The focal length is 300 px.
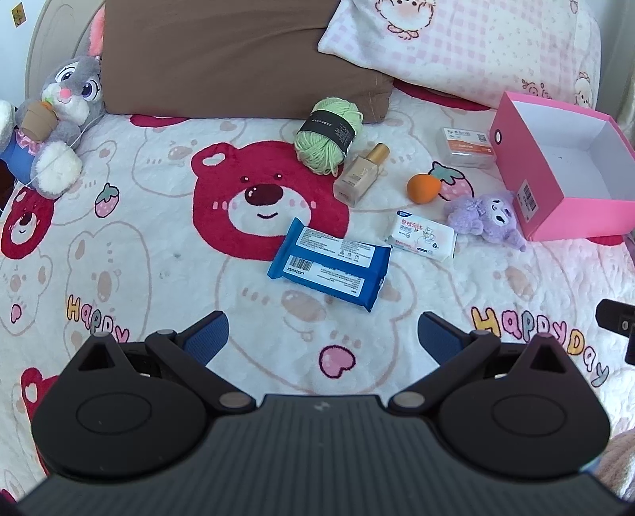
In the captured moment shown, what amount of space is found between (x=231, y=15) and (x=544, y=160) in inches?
20.92

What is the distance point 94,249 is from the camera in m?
0.383

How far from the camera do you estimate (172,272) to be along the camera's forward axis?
358mm

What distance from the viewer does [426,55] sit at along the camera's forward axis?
383 millimetres

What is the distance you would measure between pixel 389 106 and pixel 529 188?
0.931ft

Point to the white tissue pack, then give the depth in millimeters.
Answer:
[421,235], 345 millimeters

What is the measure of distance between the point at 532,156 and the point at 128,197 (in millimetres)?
620

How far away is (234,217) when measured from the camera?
395 millimetres

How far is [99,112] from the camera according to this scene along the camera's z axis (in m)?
0.515

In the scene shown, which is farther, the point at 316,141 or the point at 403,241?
the point at 316,141

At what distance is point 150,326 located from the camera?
31.9 centimetres

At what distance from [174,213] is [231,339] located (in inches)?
8.57

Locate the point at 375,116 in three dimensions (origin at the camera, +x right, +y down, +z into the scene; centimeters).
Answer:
(9.1, -21.2, 45.0)

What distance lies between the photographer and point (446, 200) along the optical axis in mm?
389

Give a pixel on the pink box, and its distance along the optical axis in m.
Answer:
[516,187], 0.358 m

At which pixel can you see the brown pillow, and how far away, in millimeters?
(238, 56), 418 millimeters

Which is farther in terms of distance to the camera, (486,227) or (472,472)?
(486,227)

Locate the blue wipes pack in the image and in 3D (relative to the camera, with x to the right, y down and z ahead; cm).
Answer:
[328, 263], at (1.0, 2.1, 33.8)

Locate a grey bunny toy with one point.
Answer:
[60, 123]

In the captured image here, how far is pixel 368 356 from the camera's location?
29.7 cm

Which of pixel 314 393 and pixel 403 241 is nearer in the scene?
pixel 314 393

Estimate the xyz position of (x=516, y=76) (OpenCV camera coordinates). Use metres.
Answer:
(0.377, -0.323, 0.407)
